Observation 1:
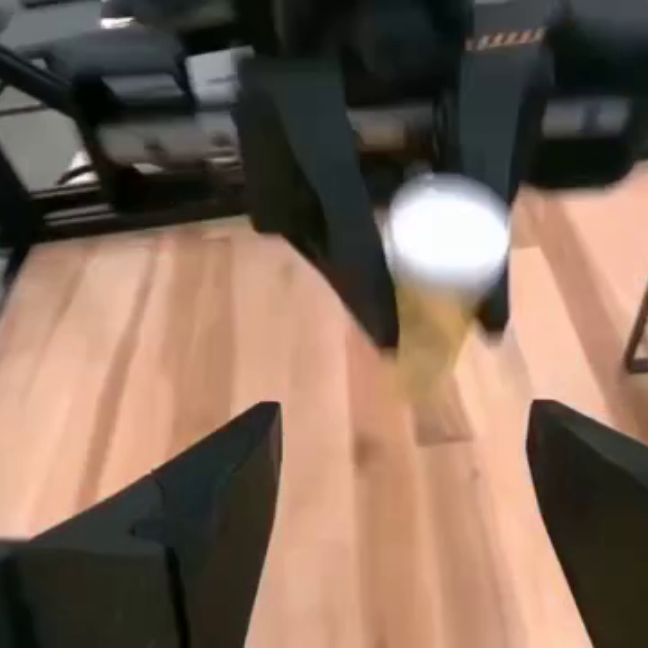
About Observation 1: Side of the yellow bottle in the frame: right.
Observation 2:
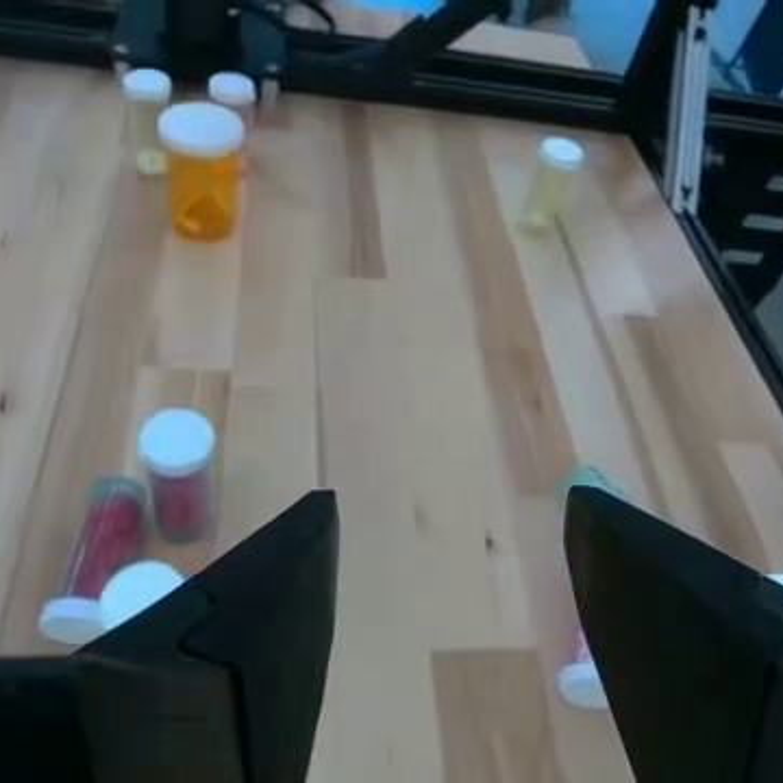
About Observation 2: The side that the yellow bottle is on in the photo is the left.
